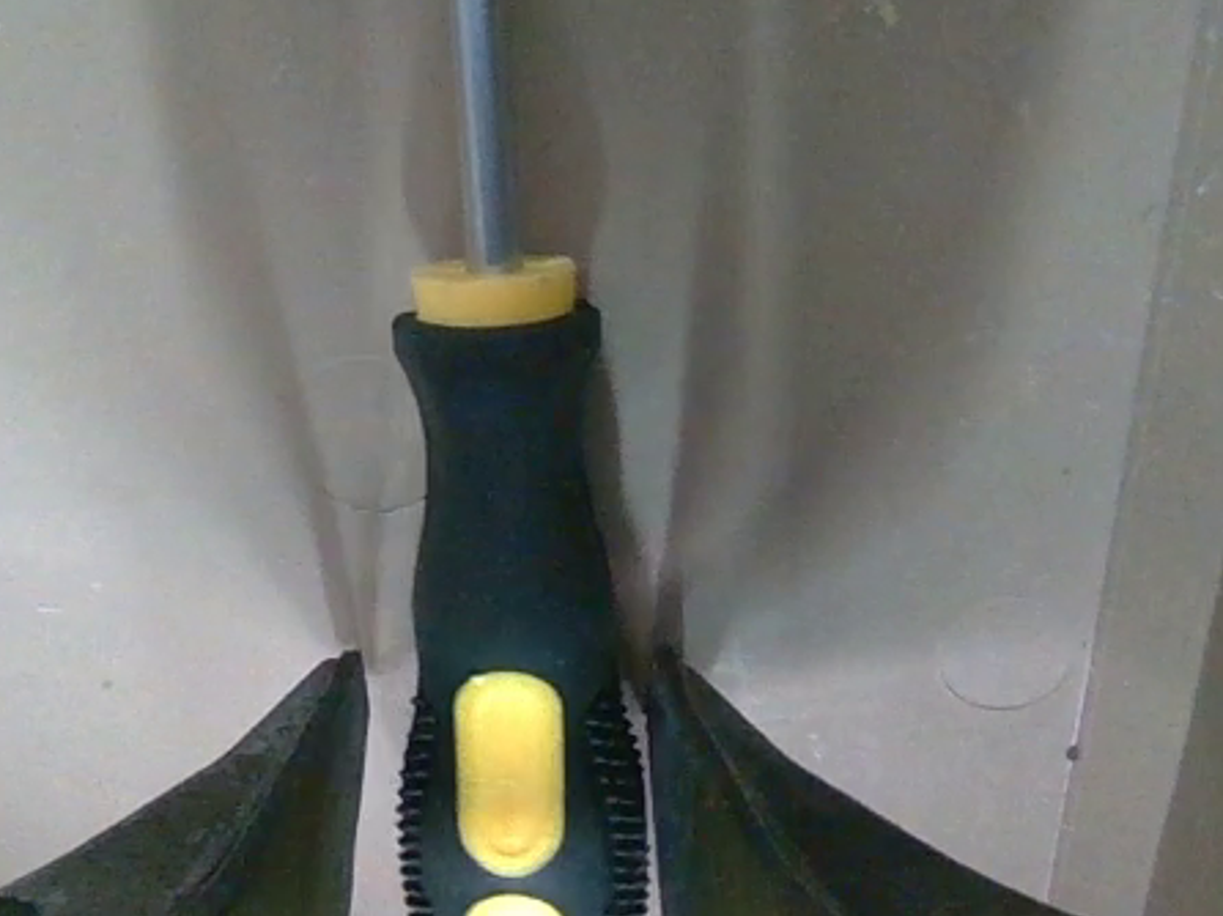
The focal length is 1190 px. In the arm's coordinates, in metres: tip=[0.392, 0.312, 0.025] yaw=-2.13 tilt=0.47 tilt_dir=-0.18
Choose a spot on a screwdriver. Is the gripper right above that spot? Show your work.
Screwdriver: at (522, 793)
Where the gripper would land: (507, 682)
Offset right in the image ≈ 0.006 m
Offset up in the image ≈ 0.000 m
Image right, in the arm's axes = (cos(yaw), sin(yaw)) = (cos(-2.13), sin(-2.13)) = (-0.531, -0.848)
Image up, in the arm's axes = (-sin(yaw), cos(yaw)) = (0.848, -0.531)
Move = offset right × image right + offset up × image up = 0.006 × (-0.531, -0.848) + 0.000 × (0.848, -0.531) = (-0.003, -0.005) m
New position = tip + move = (0.392, 0.312) + (-0.003, -0.005) = (0.389, 0.307) m
Length of the move = √((-0.003)² + (-0.005)²) = 0.006 m
Lined up (within 0.02 m)? 0.006 < 0.02, so yes
